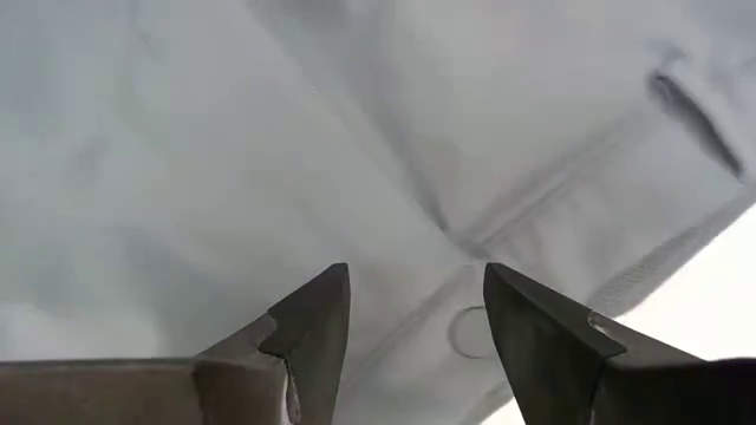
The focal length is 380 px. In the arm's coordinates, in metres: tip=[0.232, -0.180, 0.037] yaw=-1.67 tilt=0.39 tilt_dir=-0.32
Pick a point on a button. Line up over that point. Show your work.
Button: pixel (471, 334)
Going straight down, the gripper lands at: (396, 267)
Offset right in the image ≈ 0.032 m
Offset up in the image ≈ -0.028 m
Image right, in the arm's axes = (cos(yaw), sin(yaw)) = (cos(-1.67), sin(-1.67)) = (-0.099, -0.995)
Image up, in the arm's axes = (-sin(yaw), cos(yaw)) = (0.995, -0.099)
Move = offset right × image right + offset up × image up = 0.032 × (-0.099, -0.995) + (-0.028) × (0.995, -0.099) = (-0.031, -0.029) m
Target = tip + move = (0.232, -0.180) + (-0.031, -0.029) = (0.201, -0.209) m
Length of the move = √((-0.031)² + (-0.029)²) = 0.042 m
Already lined up (within 0.02 m)? 0.042 ≥ 0.02, so no
